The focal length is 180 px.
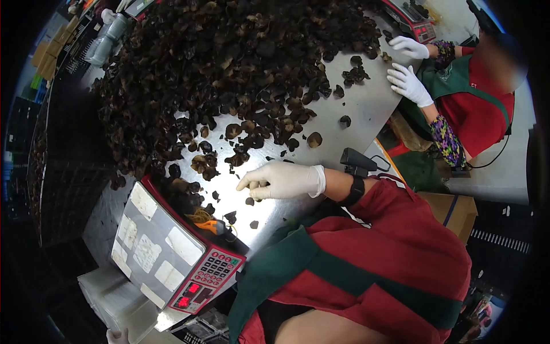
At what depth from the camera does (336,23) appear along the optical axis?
381 millimetres

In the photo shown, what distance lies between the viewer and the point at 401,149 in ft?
2.88

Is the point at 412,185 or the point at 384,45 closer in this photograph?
the point at 384,45

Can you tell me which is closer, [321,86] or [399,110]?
[321,86]

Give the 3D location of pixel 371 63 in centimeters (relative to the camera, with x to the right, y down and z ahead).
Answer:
(31.6, -34.8, 42.8)

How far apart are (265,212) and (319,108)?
0.952 feet

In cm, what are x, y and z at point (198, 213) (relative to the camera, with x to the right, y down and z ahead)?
(-18.6, 10.2, 39.6)

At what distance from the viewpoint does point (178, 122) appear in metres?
0.40

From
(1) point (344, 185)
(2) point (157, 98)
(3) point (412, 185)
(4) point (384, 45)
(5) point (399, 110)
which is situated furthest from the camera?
(3) point (412, 185)

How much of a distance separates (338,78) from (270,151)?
28.0cm

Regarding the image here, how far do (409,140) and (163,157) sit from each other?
102.1 cm

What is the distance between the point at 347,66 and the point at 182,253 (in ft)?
2.11

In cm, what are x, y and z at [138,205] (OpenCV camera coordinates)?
(-30.3, 7.6, 30.1)

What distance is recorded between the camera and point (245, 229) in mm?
411

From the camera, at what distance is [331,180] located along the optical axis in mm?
287

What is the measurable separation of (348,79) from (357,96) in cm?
5.2

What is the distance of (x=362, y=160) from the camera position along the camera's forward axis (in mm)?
303

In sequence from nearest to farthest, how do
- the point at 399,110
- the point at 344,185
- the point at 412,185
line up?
the point at 344,185
the point at 399,110
the point at 412,185

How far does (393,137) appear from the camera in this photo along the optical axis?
50.67 inches

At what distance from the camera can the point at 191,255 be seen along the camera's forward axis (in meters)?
0.30

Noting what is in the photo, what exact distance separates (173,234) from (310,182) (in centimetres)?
28.4

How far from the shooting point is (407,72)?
1.206ft

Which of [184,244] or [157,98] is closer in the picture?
[184,244]
